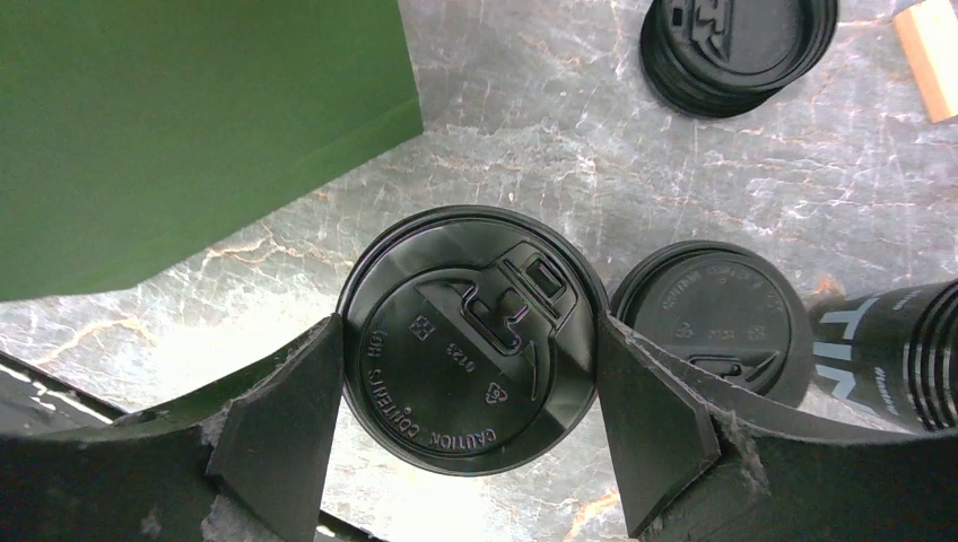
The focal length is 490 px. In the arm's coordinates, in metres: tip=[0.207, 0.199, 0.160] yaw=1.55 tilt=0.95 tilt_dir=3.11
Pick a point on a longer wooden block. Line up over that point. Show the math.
Longer wooden block: at (926, 23)
Spot straight below the gripper: (471, 327)
Error right in the image ≈ 0.287 m
Error up in the image ≈ 0.185 m
Image right, in the arm's axes = (cos(yaw), sin(yaw)) = (cos(1.55), sin(1.55)) = (0.021, 1.000)
Image up, in the arm's axes = (-sin(yaw), cos(yaw)) = (-1.000, 0.021)
Move = error right × image right + error up × image up = 0.287 × (0.021, 1.000) + 0.185 × (-1.000, 0.021) = (-0.179, 0.291) m
Goal = tip + move = (0.207, 0.199) + (-0.179, 0.291) = (0.028, 0.490) m
Distance to move = √((-0.179)² + 0.291²) = 0.342 m
Already lined up (within 0.02 m)? 0.342 ≥ 0.02, so no
